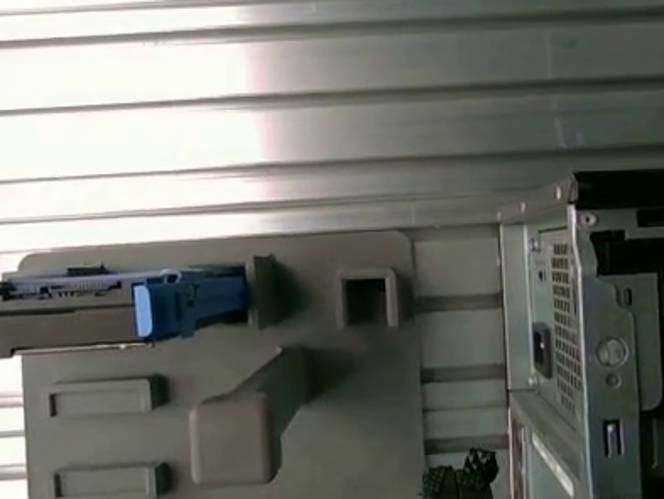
Question: How far away from the viewer does the disk @ <53, 310> sit, in metres?
Answer: 0.233 metres

Question: Distance of pixel <458, 354> from the lens, in metres?
Answer: 0.369 metres

Question: what is distance of pixel <511, 202> to the camera
[metres]
Answer: 0.368 metres

Question: Checking: how far is pixel <44, 359> from my camera right now, in metres?
Answer: 0.384 metres

Question: Depth of pixel <53, 169> from the viewer, in metres?
Answer: 0.395 metres

